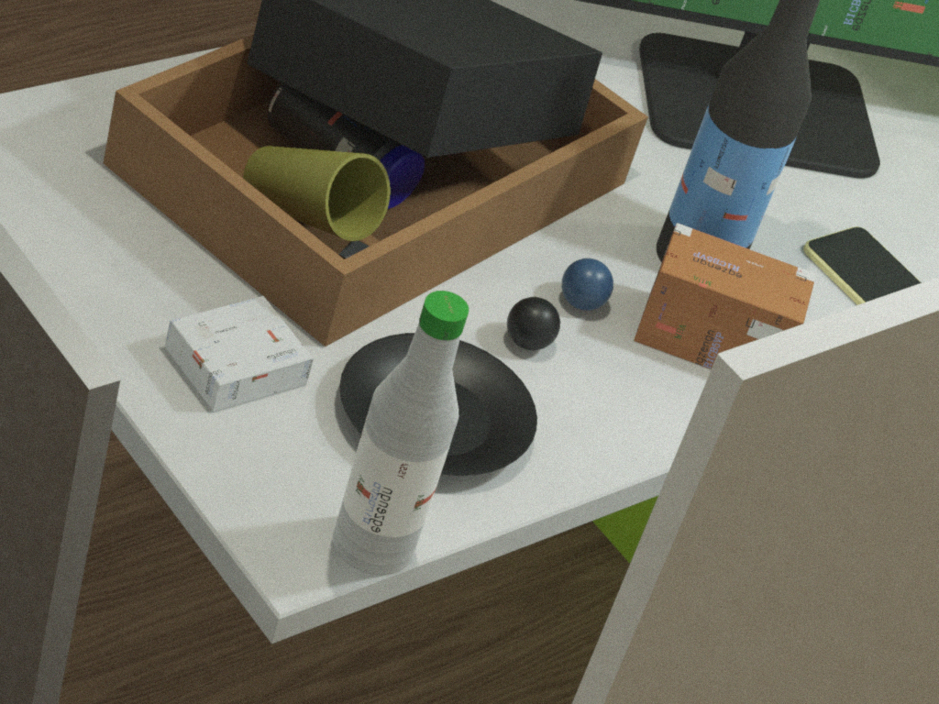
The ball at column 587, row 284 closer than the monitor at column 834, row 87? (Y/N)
Y
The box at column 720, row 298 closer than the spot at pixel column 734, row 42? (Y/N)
Y
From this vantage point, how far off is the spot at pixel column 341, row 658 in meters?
2.78 metres
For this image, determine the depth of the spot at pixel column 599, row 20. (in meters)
2.28 metres
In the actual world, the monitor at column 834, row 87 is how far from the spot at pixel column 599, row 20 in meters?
0.23 metres
